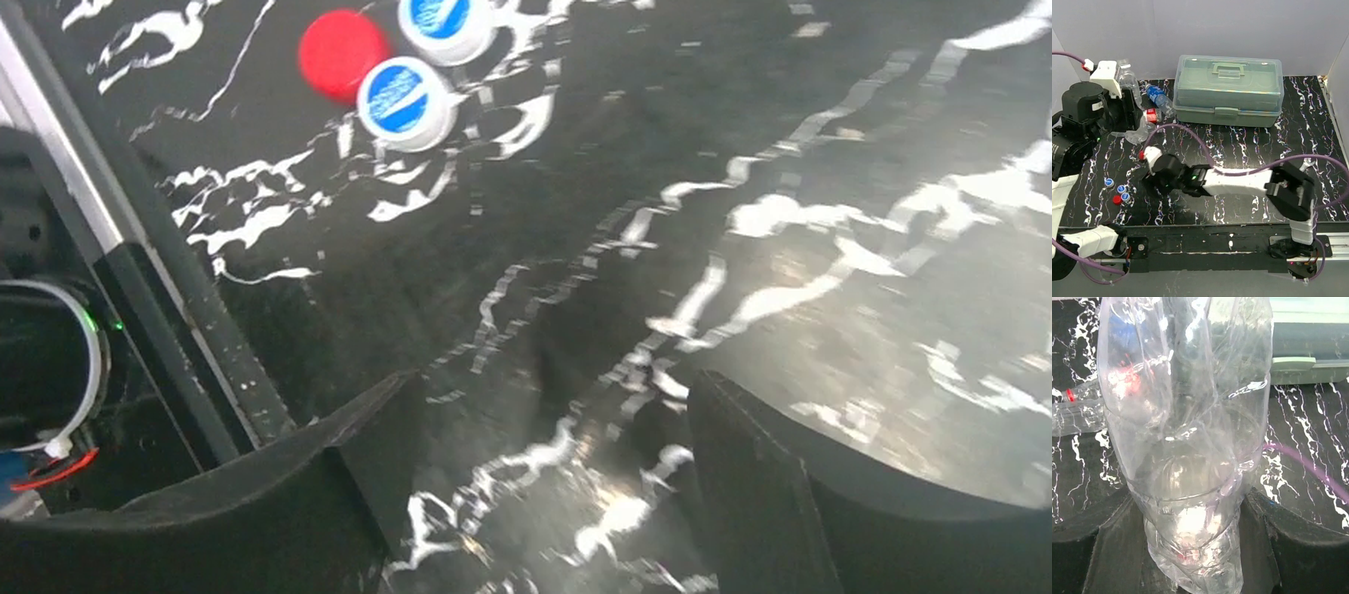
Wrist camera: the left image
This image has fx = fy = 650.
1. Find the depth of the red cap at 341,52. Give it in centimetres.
Roughly 23.5 cm from the viewpoint.
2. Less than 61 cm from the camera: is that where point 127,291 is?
Yes
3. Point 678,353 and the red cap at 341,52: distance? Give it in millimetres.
Somewhere around 160 mm.
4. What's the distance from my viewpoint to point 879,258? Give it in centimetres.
Close to 20.0 cm.
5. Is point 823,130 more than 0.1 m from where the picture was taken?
Yes
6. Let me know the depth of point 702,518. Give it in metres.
0.212 m or so.
